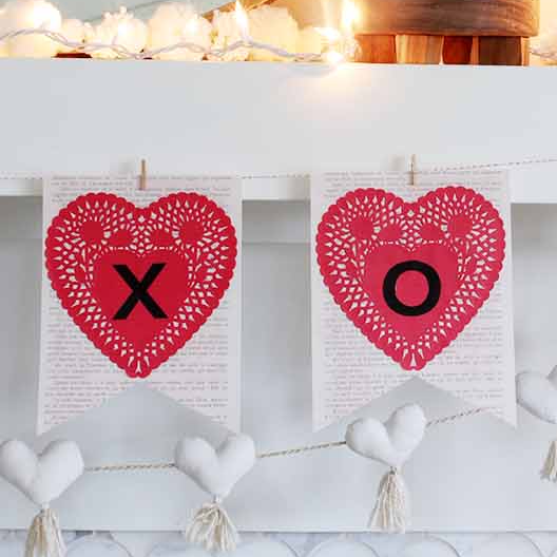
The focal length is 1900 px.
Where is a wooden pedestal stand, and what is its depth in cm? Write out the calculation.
Location: (444, 26)
Opposite edges: (357, 26), (537, 26)
Span in pixels = 537 − 357 = 180 px
True span ≈ 13.7 cm
Depth = focal length × true span / span in pixels = 1900 × 13.7 / 180 = 144.6 cm
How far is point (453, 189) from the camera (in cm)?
140.8
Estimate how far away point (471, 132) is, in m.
1.41
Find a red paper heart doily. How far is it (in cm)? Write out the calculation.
Location: (139, 272)
Opposite edges: (53, 286), (236, 256)
Span in pixels = √((236 − 53)² + (286 − 256)²) = 185 px
True span ≈ 13.6 cm
Depth = focal length × true span / span in pixels = 1900 × 13.6 / 185 = 139.7 cm
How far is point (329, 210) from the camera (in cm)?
139.2
